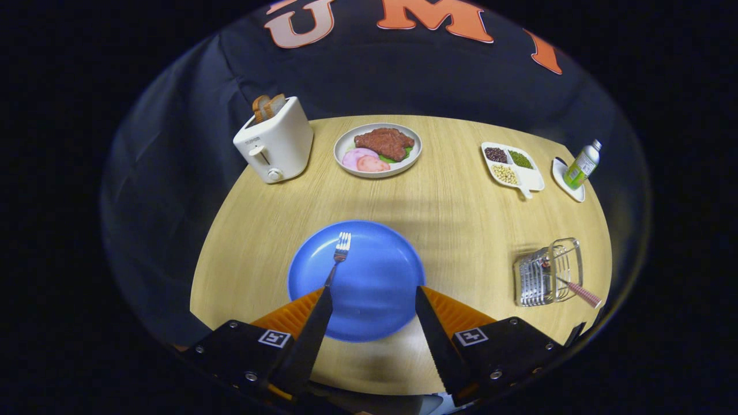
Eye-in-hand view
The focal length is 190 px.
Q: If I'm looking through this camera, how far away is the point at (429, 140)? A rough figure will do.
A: It's about 44 cm away.
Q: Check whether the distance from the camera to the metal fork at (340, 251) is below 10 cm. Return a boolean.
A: false
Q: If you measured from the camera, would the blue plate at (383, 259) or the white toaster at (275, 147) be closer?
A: the blue plate
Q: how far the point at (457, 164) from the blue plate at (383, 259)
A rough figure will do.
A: About 29 cm.
